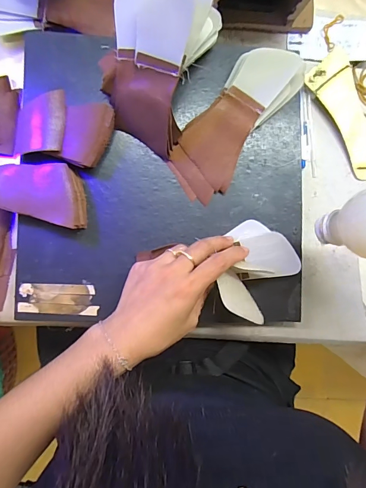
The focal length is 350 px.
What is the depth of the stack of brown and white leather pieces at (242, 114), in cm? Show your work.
Endpoints: (291, 51), (187, 195)
Physical span ≈ 18.7 cm
Span in the image = √((291 - 187)² + (195 - 51)²) = 178 px
Depth = focal length · physical span / span in the image = 350 · 18.7 / 178 = 36.8 cm
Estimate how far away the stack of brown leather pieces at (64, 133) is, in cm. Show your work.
Endpoints: (17, 118), (111, 135)
Physical span ≈ 9.7 cm
Span in the image = √((111 - 17)² + (135 - 118)²) = 96 px
Depth = focal length · physical span / span in the image = 350 · 9.7 / 96 = 35.4 cm
